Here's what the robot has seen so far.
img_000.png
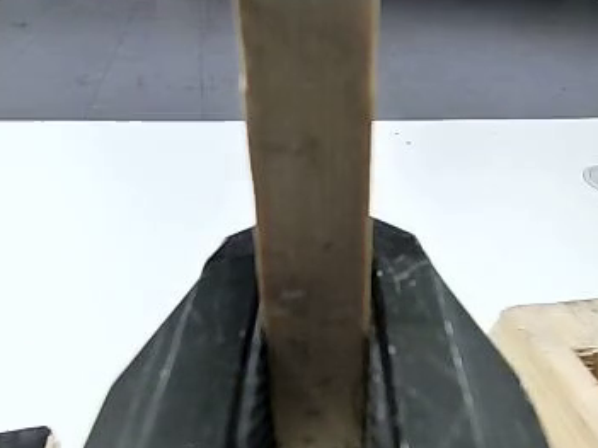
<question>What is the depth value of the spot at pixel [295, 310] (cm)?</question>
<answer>From the lens, the spot at pixel [295, 310] is about 6.4 cm away.</answer>
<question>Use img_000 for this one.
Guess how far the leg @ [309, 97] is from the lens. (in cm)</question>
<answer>The leg @ [309, 97] lies at roughly 5.5 cm from the camera.</answer>
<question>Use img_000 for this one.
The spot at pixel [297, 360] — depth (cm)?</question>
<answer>Measured from the camera, the spot at pixel [297, 360] is 6.7 cm away.</answer>
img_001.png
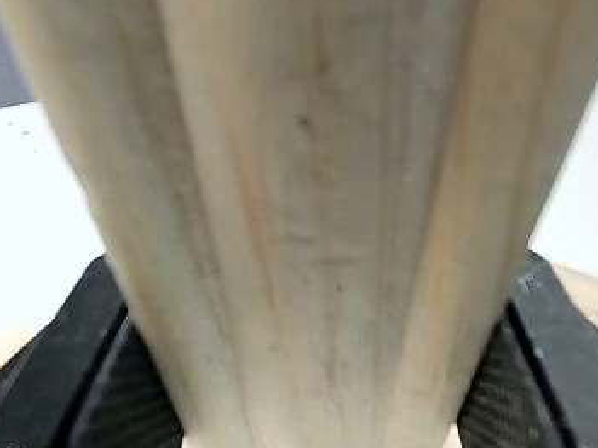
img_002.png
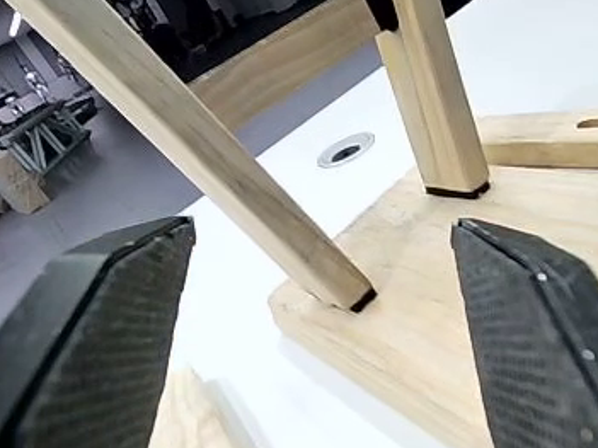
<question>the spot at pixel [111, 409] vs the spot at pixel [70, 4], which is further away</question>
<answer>For the spot at pixel [111, 409] versus the spot at pixel [70, 4], the deeper object is the spot at pixel [70, 4].</answer>
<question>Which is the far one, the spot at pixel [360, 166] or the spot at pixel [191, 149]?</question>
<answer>Ranking the spot at pixel [360, 166] and the spot at pixel [191, 149] by depth, the farther comes out as the spot at pixel [360, 166].</answer>
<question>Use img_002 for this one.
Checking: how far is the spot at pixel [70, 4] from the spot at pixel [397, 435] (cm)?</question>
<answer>The estimated distance from the spot at pixel [397, 435] to the spot at pixel [70, 4] is 19.8 cm.</answer>
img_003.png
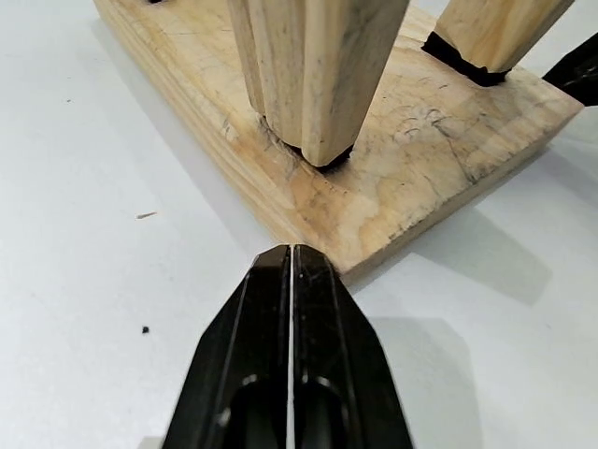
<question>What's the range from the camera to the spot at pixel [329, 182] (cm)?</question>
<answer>The image puts the spot at pixel [329, 182] at a depth of 11.3 cm.</answer>
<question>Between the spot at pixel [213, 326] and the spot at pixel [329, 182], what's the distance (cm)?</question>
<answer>In the real scene, the spot at pixel [213, 326] and the spot at pixel [329, 182] are separated by 7.1 cm, point to point.</answer>
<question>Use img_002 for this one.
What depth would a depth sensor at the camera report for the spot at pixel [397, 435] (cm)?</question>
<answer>The distance between the lens and the spot at pixel [397, 435] is 20.6 cm.</answer>
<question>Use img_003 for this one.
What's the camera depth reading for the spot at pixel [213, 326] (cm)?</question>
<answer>The image puts the spot at pixel [213, 326] at a depth of 7.0 cm.</answer>
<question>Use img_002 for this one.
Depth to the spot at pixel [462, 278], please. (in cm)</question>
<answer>The camera's distance to the spot at pixel [462, 278] comes out to 9.4 cm.</answer>
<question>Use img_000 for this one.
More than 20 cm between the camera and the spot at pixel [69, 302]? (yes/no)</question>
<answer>yes</answer>
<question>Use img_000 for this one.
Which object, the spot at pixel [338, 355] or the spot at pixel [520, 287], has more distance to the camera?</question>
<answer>Of the spot at pixel [338, 355] and the spot at pixel [520, 287], the one farther from the camera is the spot at pixel [520, 287].</answer>
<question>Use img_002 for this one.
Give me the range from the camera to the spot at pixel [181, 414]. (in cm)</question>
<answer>Looking through the camera, the spot at pixel [181, 414] is about 24.4 cm away.</answer>
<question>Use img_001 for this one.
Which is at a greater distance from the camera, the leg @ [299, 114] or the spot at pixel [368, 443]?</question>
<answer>When the leg @ [299, 114] and the spot at pixel [368, 443] are compared by camera distance, the farther is the spot at pixel [368, 443].</answer>
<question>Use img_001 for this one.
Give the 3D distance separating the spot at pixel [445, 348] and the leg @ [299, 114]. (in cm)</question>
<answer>The straight-line distance between the spot at pixel [445, 348] and the leg @ [299, 114] is 3.4 cm.</answer>
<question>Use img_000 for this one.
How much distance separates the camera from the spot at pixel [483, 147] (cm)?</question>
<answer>The scene depth at the spot at pixel [483, 147] is 46.2 cm.</answer>
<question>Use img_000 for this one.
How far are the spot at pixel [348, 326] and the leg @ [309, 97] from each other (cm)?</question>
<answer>Between the spot at pixel [348, 326] and the leg @ [309, 97], the distance is 2.8 cm.</answer>
